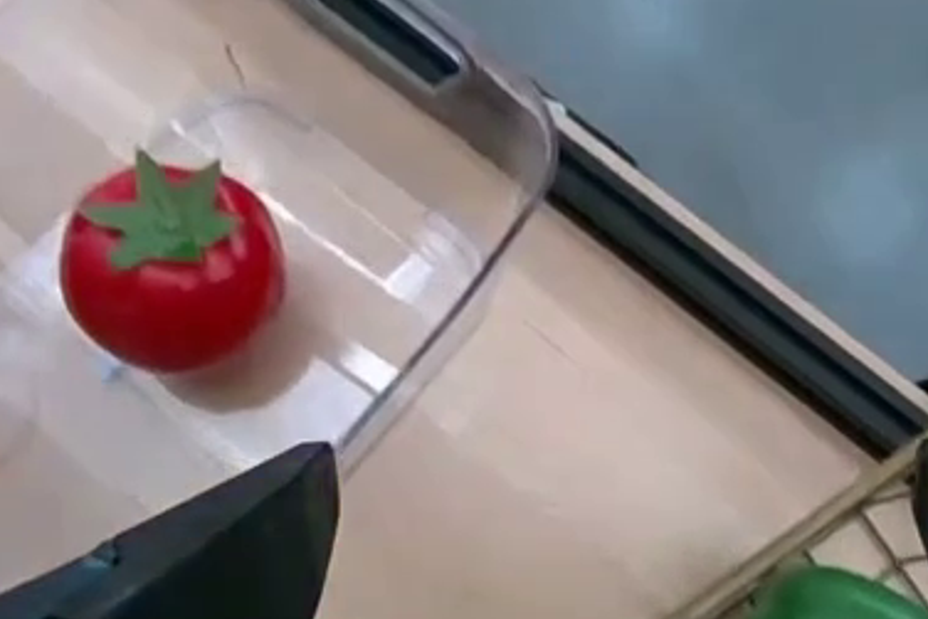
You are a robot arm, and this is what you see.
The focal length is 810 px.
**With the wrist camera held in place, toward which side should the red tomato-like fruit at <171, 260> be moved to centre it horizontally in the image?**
Right

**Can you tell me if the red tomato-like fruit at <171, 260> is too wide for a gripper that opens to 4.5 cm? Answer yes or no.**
Yes

